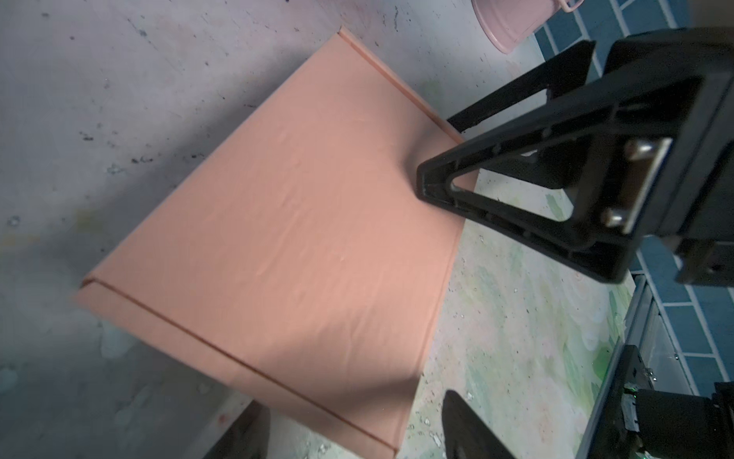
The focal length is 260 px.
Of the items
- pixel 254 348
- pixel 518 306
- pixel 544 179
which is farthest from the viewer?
pixel 518 306

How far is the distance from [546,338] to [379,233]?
249 mm

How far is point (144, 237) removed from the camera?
7.2cm

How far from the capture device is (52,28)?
108 mm

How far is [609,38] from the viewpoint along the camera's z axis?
1.594 feet

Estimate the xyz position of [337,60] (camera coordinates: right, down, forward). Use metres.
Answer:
(-0.015, -0.077, 0.136)

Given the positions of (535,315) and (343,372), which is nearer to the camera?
(343,372)

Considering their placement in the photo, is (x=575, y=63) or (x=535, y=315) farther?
(x=535, y=315)

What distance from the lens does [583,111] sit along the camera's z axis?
0.085m

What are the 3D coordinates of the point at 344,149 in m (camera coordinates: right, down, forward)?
(-0.010, -0.032, 0.118)

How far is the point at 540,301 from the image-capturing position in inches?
10.74

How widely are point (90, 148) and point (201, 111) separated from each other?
47 mm

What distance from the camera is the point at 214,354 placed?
0.069m

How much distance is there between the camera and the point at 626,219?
3.53 inches

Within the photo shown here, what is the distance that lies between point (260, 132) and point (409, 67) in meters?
0.193

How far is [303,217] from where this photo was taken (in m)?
0.098

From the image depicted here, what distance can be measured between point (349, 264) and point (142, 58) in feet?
0.434

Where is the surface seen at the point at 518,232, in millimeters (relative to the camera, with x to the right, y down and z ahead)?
(63, 2, 113)

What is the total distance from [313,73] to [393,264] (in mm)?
89

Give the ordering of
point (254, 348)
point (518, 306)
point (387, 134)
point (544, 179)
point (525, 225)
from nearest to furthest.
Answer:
point (254, 348) < point (525, 225) < point (387, 134) < point (544, 179) < point (518, 306)

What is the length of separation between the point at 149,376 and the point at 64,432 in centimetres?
2.5

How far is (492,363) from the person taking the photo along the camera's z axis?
0.205 meters

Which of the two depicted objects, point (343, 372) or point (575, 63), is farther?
point (575, 63)
